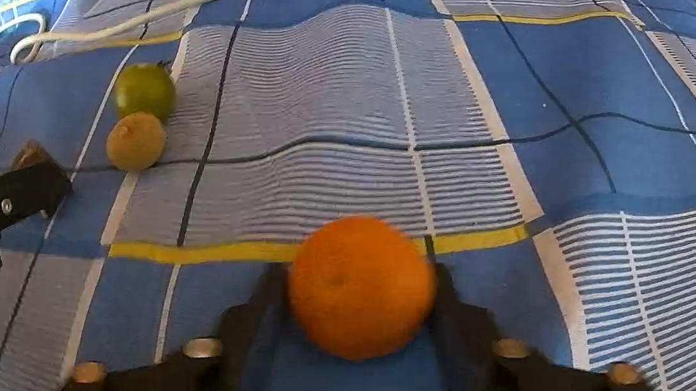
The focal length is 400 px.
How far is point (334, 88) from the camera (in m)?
0.185
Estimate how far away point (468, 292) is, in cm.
11.7
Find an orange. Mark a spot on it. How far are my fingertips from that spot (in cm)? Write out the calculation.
Where the fingertips would meet: at (357, 274), depth ≈ 12.9 cm
Orange: at (361, 288), depth ≈ 9.2 cm
Ahead = object depth - fingertip depth = 9.2 - 12.9 = -3.7 cm
Right of the fingertips ≈ 0.1 cm
Down from the fingertips ≈ -0.7 cm
Total distance = √(ahead² + right² + down²) = √((-3.7)² + 0.1² + (-0.7)²) = 3.8 cm
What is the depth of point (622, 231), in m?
0.127
